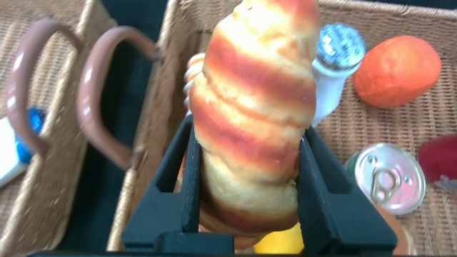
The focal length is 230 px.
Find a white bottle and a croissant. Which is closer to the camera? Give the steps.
White bottle: pixel (332, 64), depth ~ 13.1 cm
Croissant: pixel (257, 106), depth ~ 8.4 cm
Comparison: 8.4 < 13.1
Answer: croissant
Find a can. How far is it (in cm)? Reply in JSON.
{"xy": [385, 178], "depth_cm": 21.9}
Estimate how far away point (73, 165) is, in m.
0.24
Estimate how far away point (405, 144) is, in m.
0.27
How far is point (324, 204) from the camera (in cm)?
7.6
